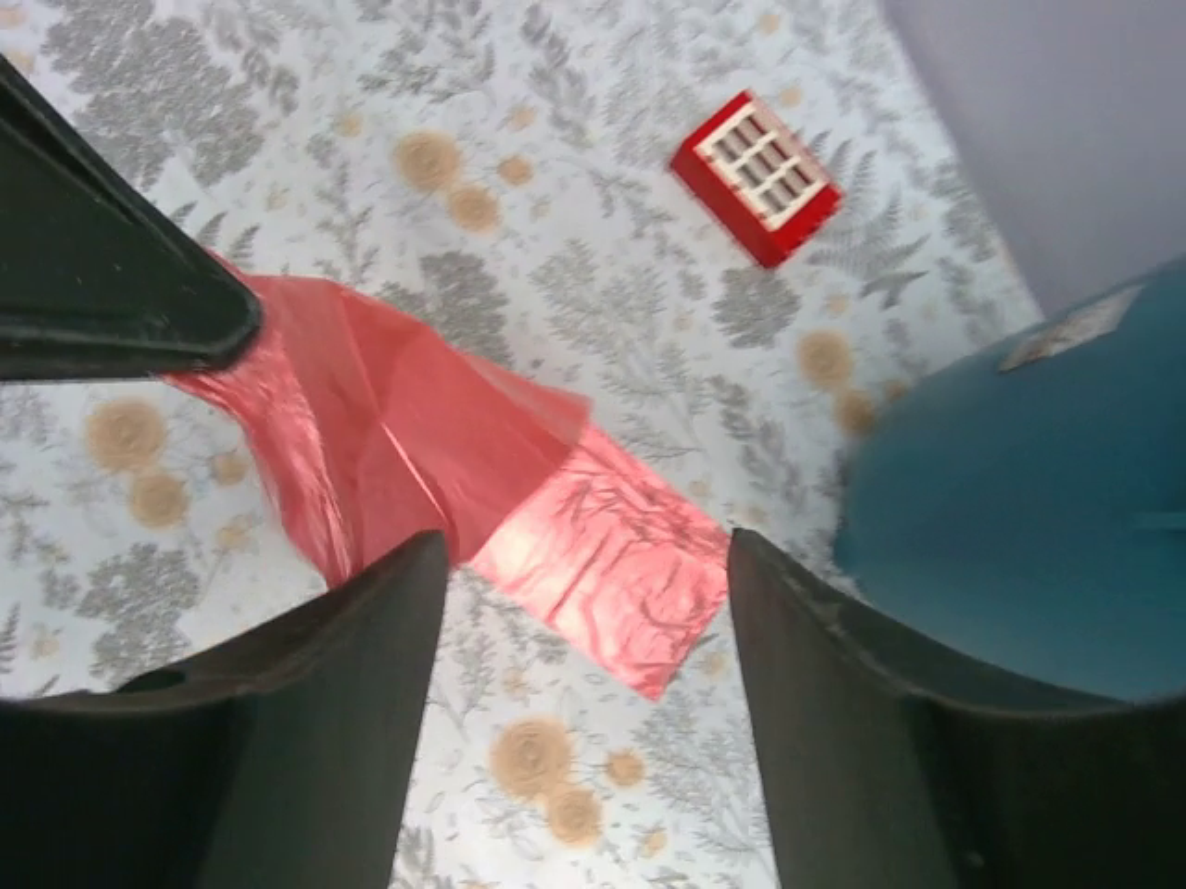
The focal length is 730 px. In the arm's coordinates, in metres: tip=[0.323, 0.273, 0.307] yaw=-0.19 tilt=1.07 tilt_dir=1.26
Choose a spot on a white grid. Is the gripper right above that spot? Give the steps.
White grid: at (751, 149)
Where the gripper would land: (488, 575)
Offset right in the image ≈ 0.157 m
Offset up in the image ≈ 0.269 m
Image right, in the arm's axes = (cos(yaw), sin(yaw)) = (cos(-0.19), sin(-0.19)) = (0.982, -0.189)
Image up, in the arm's axes = (-sin(yaw), cos(yaw)) = (0.189, 0.982)
Move = offset right × image right + offset up × image up = 0.157 × (0.982, -0.189) + 0.269 × (0.189, 0.982) = (0.205, 0.234) m
Target = tip + move = (0.323, 0.273) + (0.205, 0.234) = (0.528, 0.507) m
Length of the move = √(0.205² + 0.234²) = 0.311 m
Lined up (within 0.02 m)? 0.311 ≥ 0.02, so no
